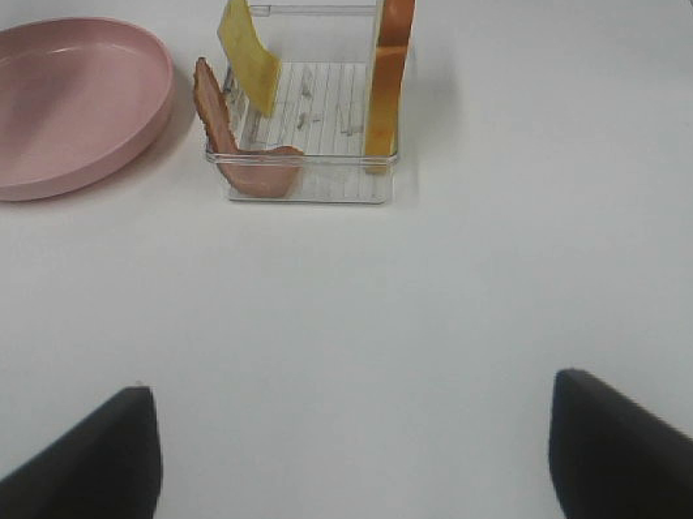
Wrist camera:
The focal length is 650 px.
Query: Could you check if pixel (424, 248) is closer to the camera than 300mm?
Result: No
Query: Estimate depth: pixel (298, 415). Use a full sentence.
Result: From the lens, pixel (298, 415) is about 367mm away.
Query: How do pixel (346, 301) and pixel (354, 436) compare, which is closer to the camera? Use a full sentence.
Result: For pixel (346, 301) versus pixel (354, 436), closer to the camera is pixel (354, 436).
Query: What's the depth to pixel (88, 400)? Use a full sentence.
Result: The camera is separated from pixel (88, 400) by 375mm.
Query: Estimate how far pixel (354, 436) lies from pixel (119, 305) in the physical scene. Use a full sentence.
Result: Pixel (119, 305) and pixel (354, 436) are 173mm apart.
Query: camera to pixel (158, 42) distance pls
Use a full sentence.
Result: The distance from the camera to pixel (158, 42) is 540mm.
Query: If I'm looking through this camera, how far away is pixel (119, 305)? Use a full sentence.
Result: The distance between the camera and pixel (119, 305) comes out to 417mm.
